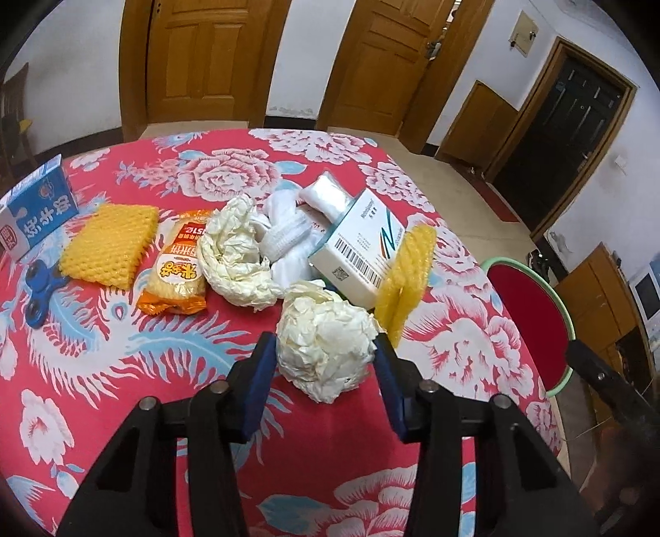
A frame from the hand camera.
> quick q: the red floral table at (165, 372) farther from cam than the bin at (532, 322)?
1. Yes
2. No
2
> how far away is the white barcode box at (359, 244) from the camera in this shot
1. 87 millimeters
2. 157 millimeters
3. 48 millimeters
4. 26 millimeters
2
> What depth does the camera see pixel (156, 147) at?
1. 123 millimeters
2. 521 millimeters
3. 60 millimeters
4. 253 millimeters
4
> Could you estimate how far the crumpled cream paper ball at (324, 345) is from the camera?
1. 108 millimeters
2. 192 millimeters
1
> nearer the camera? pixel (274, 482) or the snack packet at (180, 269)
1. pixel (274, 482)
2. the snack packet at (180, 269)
1
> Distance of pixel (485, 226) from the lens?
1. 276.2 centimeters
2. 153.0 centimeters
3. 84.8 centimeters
2
